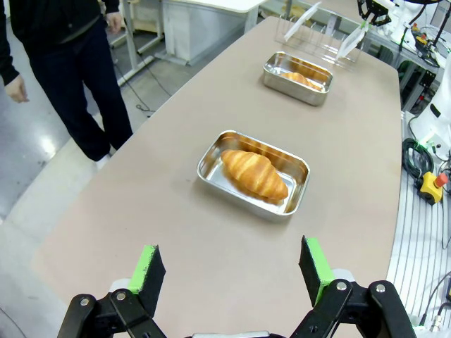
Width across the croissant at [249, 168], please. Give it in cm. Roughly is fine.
7 cm or so.
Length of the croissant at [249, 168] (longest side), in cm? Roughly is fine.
Looks like 14 cm.
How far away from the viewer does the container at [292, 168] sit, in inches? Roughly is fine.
It's roughly 19 in from the lens.
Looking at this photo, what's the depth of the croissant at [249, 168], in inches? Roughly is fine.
Somewhere near 18 in.
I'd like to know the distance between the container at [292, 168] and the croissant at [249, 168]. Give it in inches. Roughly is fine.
Approximately 3 in.
